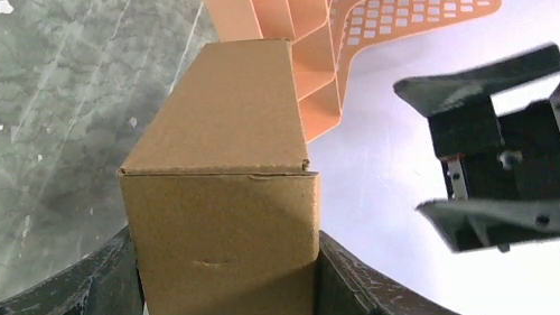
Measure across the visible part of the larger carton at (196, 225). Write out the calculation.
Actual span: about 5.0 cm
Endpoints: (130, 227), (317, 223)
Apparent span = sqrt((317 - 130)^2 + (227 - 223)^2) = 187 px
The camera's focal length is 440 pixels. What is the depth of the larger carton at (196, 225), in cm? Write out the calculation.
Depth = focal length * actual span / apparent span = 440 * 5.0 / 187 = 11.8 cm
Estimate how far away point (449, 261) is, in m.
0.694
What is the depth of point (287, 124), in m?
0.135
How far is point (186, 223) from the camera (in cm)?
11.7
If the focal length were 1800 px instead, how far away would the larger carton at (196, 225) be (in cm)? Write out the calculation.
Depth = focal length * actual span / apparent span = 1800 * 5.0 / 187 = 48.1 cm
